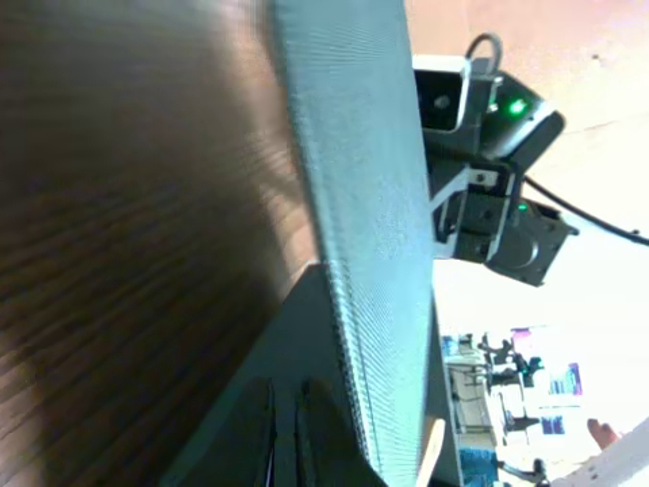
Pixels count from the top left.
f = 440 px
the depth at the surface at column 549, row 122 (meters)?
0.343 meters
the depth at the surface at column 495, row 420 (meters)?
2.481 meters
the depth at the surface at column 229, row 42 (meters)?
0.277 meters
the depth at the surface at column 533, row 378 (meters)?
2.380 meters
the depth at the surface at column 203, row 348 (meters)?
0.194 meters
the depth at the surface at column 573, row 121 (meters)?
0.850 meters
